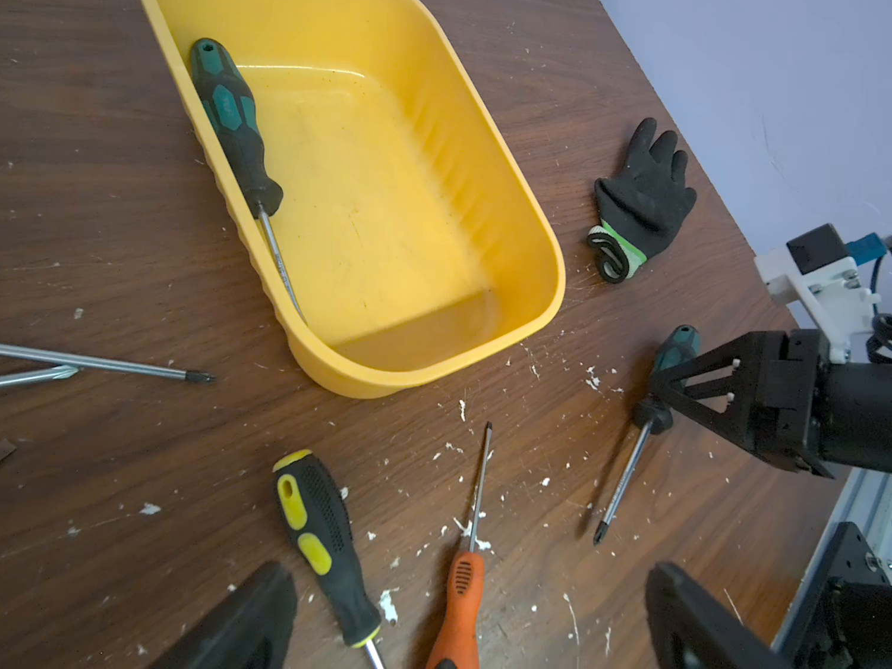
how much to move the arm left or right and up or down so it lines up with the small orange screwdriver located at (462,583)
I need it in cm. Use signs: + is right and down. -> -0.2, 10.7
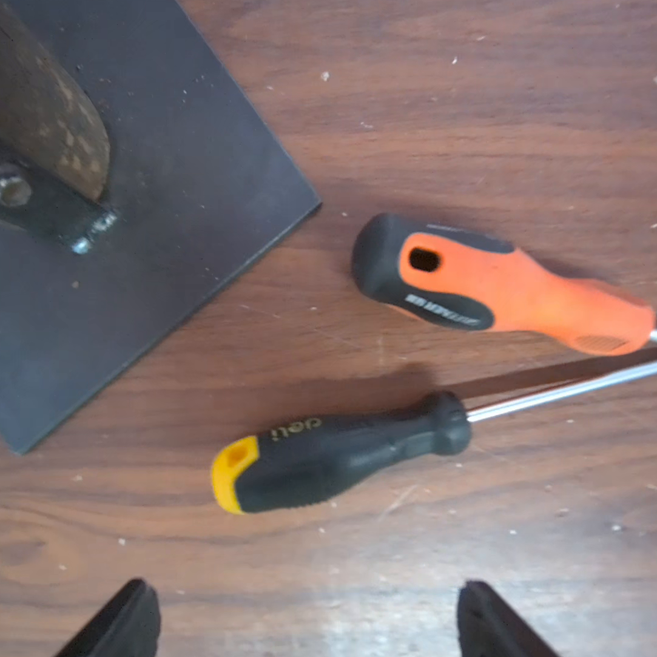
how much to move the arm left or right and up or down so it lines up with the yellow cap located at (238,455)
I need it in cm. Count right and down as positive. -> -2.1, -0.1
